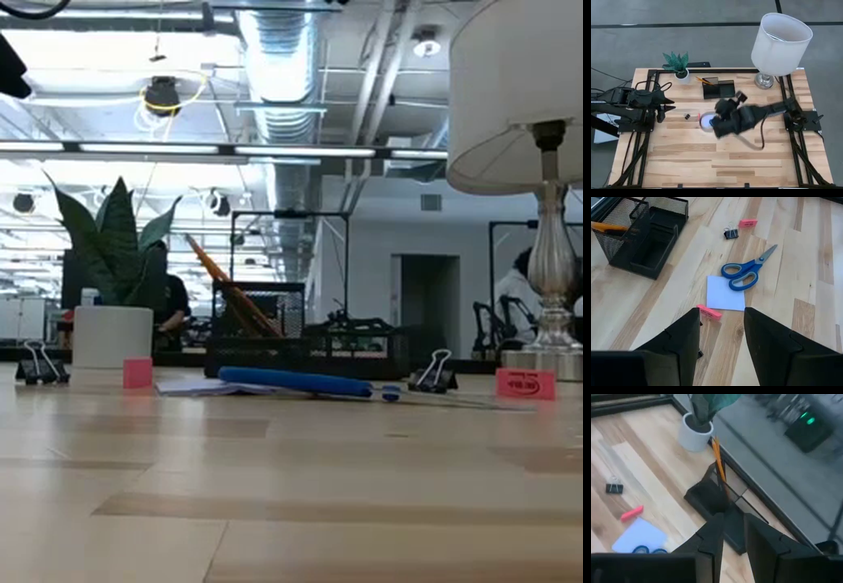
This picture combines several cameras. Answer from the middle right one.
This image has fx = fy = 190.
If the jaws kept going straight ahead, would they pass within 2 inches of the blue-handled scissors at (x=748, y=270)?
No.
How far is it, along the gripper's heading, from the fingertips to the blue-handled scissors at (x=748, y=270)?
11.8 inches.
